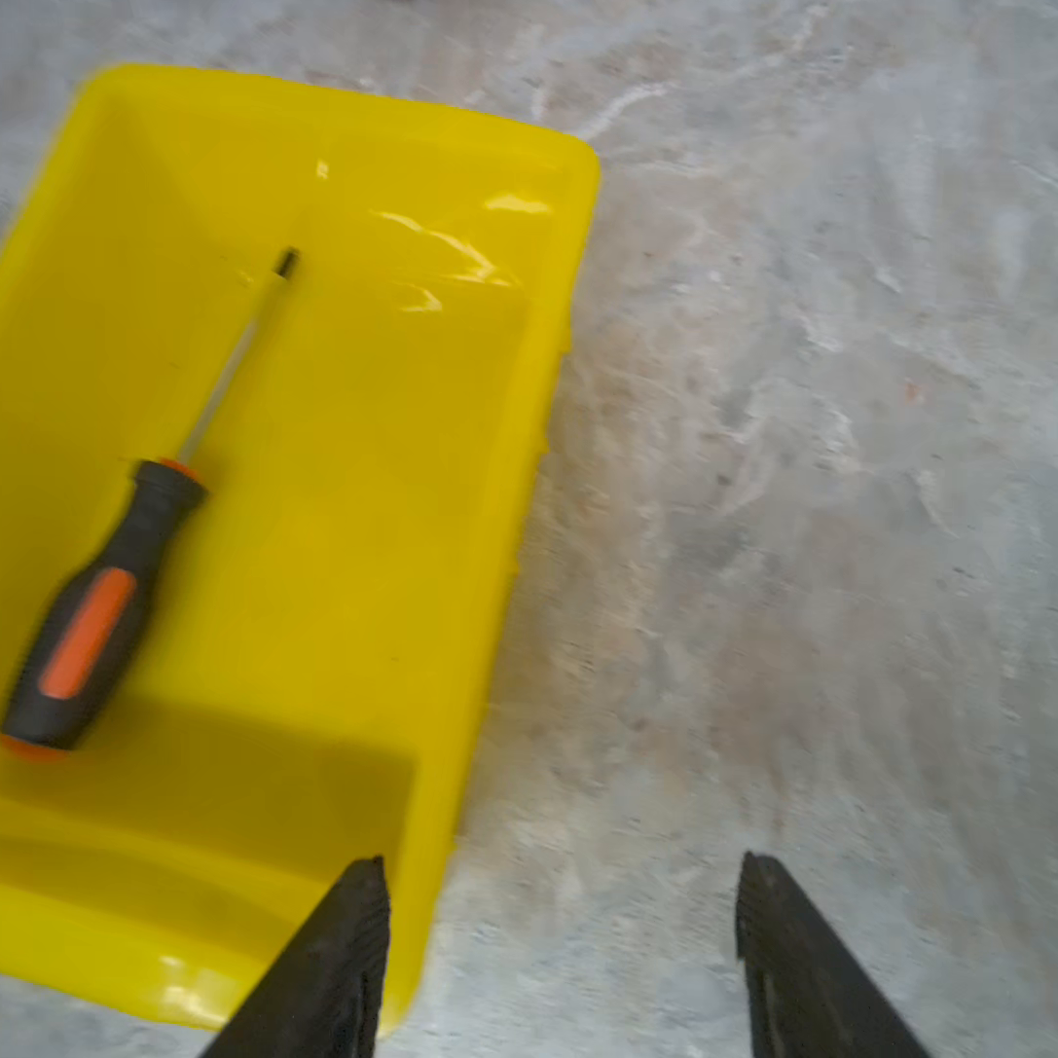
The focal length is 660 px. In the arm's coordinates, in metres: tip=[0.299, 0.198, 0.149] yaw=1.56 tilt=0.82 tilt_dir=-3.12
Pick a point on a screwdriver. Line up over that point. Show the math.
Screwdriver: pixel (146, 509)
Spot straight below the gripper: (589, 804)
Gap right in the image ≈ -0.158 m
Gap up in the image ≈ 0.090 m
Image right, in the arm's axes = (cos(yaw), sin(yaw)) = (cos(1.56), sin(1.56)) = (0.011, 1.000)
Image up, in the arm's axes = (-sin(yaw), cos(yaw)) = (-1.000, 0.011)
Move = gap right × image right + gap up × image up = -0.158 × (0.011, 1.000) + 0.090 × (-1.000, 0.011) = (-0.092, -0.157) m
New position = tip + move = (0.299, 0.198) + (-0.092, -0.157) = (0.207, 0.041) m
Distance to move = √((-0.092)² + (-0.157)²) = 0.182 m
Lined up to begin with (within 0.02 m)? 0.182 ≥ 0.02, so no
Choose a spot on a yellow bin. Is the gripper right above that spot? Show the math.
Yellow bin: pixel (347, 501)
Spot straight below the gripper: (589, 804)
Gap right in the image ≈ -0.096 m
Gap up in the image ≈ 0.102 m
Image right, in the arm's axes = (cos(yaw), sin(yaw)) = (cos(1.56), sin(1.56)) = (0.011, 1.000)
Image up, in the arm's axes = (-sin(yaw), cos(yaw)) = (-1.000, 0.011)
Move = gap right × image right + gap up × image up = -0.096 × (0.011, 1.000) + 0.102 × (-1.000, 0.011) = (-0.103, -0.095) m
New position = tip + move = (0.299, 0.198) + (-0.103, -0.095) = (0.196, 0.103) m
Distance to move = √((-0.103)² + (-0.095)²) = 0.140 m
Lined up (within 0.02 m)? 0.140 ≥ 0.02, so no
